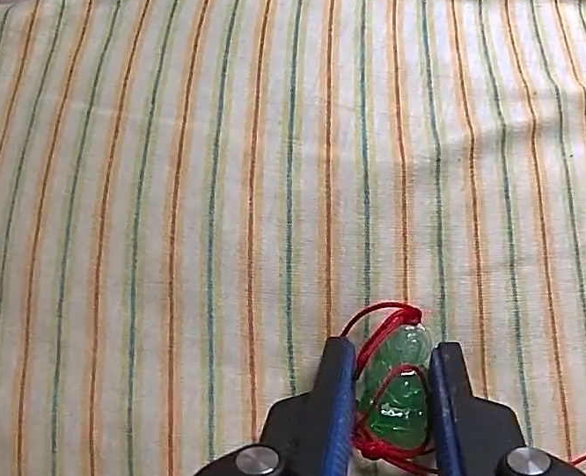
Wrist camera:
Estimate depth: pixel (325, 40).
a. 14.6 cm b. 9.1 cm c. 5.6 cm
a.
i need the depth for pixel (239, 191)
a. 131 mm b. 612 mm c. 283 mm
a.
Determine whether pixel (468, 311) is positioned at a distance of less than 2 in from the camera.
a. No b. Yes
a.
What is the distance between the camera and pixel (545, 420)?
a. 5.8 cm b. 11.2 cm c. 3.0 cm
b.
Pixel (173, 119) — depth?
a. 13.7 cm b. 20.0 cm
a.
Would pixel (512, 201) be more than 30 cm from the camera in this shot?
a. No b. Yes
a.
